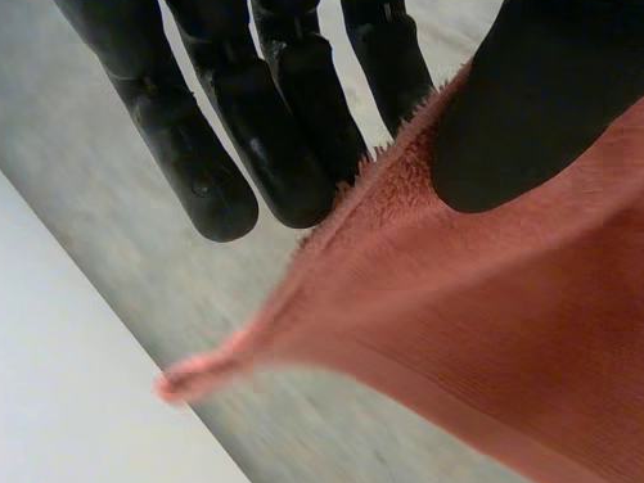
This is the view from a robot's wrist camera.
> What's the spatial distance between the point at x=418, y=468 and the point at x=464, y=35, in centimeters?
45.2 centimeters
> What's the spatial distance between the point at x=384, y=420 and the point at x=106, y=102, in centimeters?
57.5 centimeters
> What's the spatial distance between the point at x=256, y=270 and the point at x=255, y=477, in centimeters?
23.7 centimeters
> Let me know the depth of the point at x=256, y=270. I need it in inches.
24.3 inches
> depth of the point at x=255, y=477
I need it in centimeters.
58.5 centimeters
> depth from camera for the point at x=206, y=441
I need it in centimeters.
60.0 centimeters
